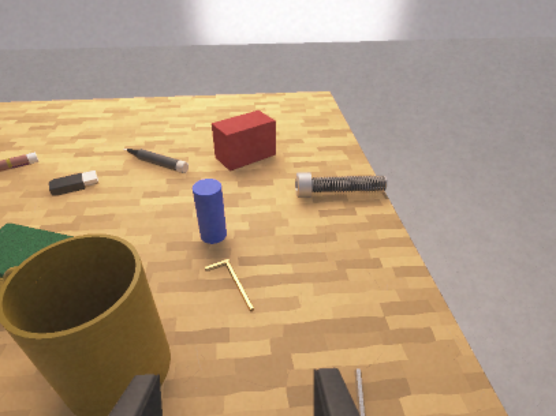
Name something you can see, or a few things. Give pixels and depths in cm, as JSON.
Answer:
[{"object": "plug", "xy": [73, 183], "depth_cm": 44.6}, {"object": "cylinder", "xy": [209, 210], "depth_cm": 35.4}, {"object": "hex key", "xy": [235, 280], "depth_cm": 34.0}, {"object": "bolt", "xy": [336, 184], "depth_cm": 43.3}, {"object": "block", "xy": [243, 139], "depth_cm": 47.6}, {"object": "sponge", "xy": [4, 254], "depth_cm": 32.0}]

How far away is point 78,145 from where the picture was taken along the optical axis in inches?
21.44

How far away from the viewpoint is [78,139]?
0.558m

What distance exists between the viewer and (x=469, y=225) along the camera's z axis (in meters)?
1.822

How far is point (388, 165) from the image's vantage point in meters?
2.250

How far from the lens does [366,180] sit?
1.430 ft

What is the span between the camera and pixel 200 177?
18.84 inches

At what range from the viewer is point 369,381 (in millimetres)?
273

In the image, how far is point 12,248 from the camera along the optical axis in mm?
326

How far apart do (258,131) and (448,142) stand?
2352 millimetres

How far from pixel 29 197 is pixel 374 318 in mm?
425

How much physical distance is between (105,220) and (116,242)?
193 mm

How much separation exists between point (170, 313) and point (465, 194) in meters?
2.055

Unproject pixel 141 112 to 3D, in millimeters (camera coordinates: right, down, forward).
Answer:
(-241, -170, 636)

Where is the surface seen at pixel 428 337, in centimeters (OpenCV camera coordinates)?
(12.3, 10.6, 30.1)

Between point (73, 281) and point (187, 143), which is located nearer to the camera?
point (73, 281)
